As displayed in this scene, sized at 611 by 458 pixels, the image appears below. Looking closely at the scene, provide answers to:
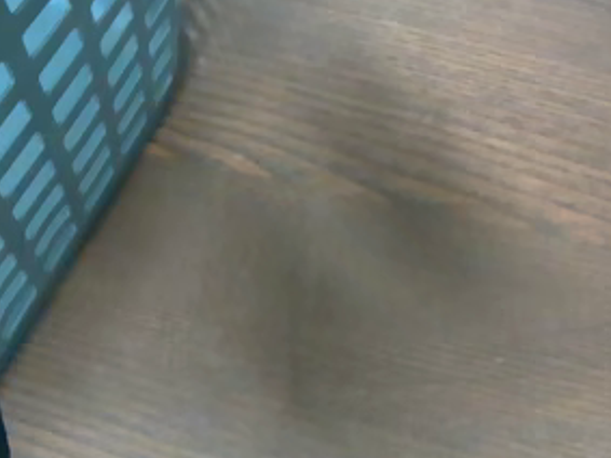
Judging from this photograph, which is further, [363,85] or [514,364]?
[363,85]

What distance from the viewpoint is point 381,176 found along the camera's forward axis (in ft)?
1.42

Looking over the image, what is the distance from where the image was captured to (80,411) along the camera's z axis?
37.5 cm

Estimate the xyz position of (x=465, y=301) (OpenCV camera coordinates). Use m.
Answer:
(0.092, 0.041, 0.403)

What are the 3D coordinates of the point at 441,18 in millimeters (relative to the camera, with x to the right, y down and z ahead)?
(97, -150, 487)

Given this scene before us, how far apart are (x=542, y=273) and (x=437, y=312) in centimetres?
6.9

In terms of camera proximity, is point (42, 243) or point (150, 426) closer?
point (42, 243)

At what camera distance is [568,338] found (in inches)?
15.60

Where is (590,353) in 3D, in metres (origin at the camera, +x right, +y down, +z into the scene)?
(0.161, 0.070, 0.393)

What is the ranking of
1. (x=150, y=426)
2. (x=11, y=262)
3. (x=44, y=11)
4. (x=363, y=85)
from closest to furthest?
(x=44, y=11), (x=11, y=262), (x=150, y=426), (x=363, y=85)

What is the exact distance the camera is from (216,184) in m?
0.43

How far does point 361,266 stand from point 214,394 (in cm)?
10.8

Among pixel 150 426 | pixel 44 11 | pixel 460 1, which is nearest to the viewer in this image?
pixel 44 11

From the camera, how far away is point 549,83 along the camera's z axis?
468 mm

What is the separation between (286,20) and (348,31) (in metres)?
0.04

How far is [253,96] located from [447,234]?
0.15 meters

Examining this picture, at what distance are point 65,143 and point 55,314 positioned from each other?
132 millimetres

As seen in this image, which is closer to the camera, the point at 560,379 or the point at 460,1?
the point at 560,379

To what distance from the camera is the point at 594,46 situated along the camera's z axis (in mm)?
483

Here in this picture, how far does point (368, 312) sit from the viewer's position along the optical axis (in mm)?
399

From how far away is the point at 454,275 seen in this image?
16.14 inches

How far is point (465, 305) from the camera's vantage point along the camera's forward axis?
402 millimetres

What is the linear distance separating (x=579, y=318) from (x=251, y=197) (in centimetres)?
20.4
